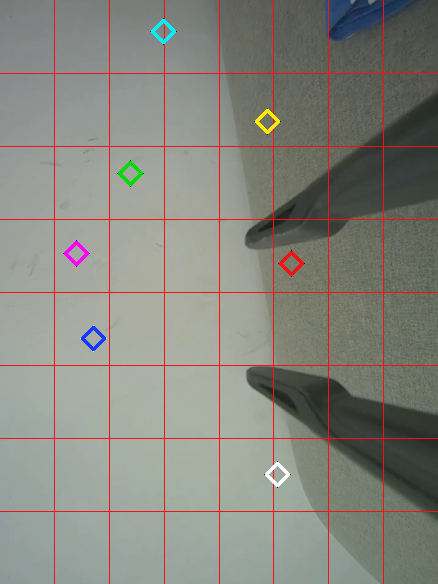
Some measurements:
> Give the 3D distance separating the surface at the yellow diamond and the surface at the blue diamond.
Around 39.3 centimeters, point to point.
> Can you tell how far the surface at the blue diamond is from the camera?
Maybe 46.7 centimeters.
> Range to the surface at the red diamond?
Roughly 37.1 centimeters.
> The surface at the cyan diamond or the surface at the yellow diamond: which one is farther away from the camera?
the surface at the cyan diamond
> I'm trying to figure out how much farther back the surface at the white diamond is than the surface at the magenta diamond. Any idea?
The surface at the white diamond is farther by 17.3 centimeters.
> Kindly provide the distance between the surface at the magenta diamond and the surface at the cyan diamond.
I'd say 40.6 centimeters.
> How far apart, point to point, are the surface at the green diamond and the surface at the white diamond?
Best guess: 65.4 centimeters.
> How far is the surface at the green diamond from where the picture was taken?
Depth: 48.0 centimeters.
